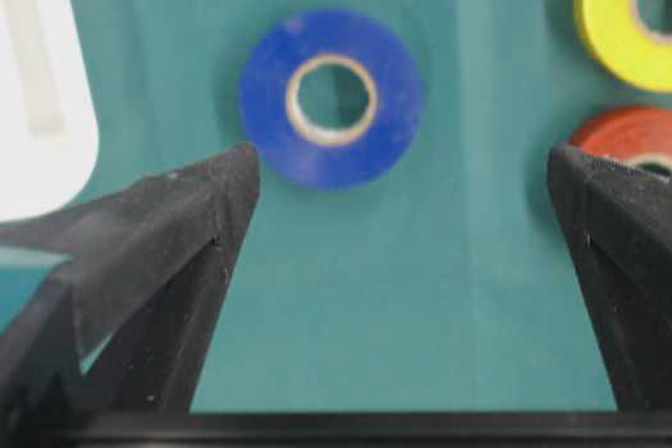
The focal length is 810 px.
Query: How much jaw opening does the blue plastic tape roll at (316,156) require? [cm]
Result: About 7.4 cm.
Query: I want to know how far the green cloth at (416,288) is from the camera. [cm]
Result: About 37.0 cm.
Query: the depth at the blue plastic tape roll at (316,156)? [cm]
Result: About 34.2 cm.
